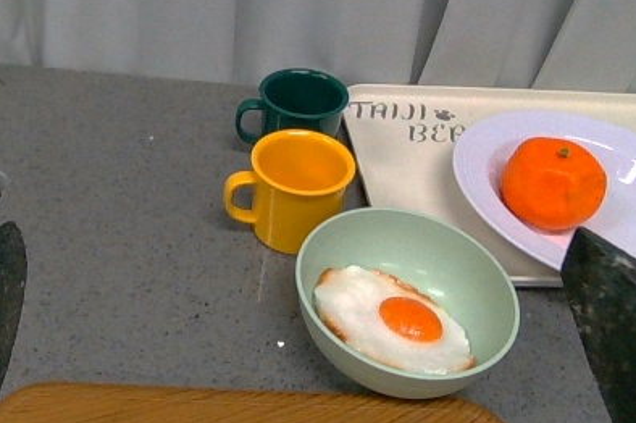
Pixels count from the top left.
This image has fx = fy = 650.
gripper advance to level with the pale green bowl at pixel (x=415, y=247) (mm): 266
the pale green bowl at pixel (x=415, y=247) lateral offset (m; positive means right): 0.119
